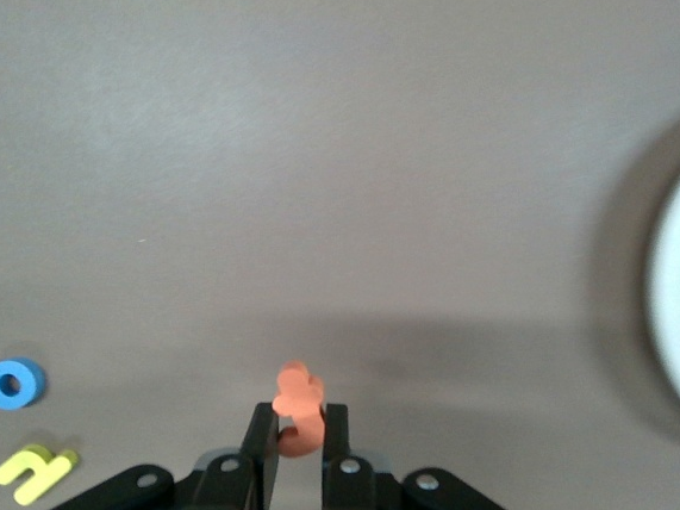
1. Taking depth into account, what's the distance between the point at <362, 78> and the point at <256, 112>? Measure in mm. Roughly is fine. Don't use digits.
Fifty-five millimetres.
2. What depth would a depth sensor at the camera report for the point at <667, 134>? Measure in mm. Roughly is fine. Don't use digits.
Two hundred forty millimetres.
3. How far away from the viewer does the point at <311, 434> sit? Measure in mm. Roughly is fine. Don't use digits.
One hundred forty millimetres.
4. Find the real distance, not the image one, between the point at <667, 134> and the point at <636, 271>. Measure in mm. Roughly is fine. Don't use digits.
Seventy-two millimetres.
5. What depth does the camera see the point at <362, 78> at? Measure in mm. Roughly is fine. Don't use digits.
Two hundred thirty millimetres.
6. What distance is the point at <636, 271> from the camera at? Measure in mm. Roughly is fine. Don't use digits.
Two hundred forty-three millimetres.
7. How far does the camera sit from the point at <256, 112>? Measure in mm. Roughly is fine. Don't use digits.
Two hundred twenty-eight millimetres.
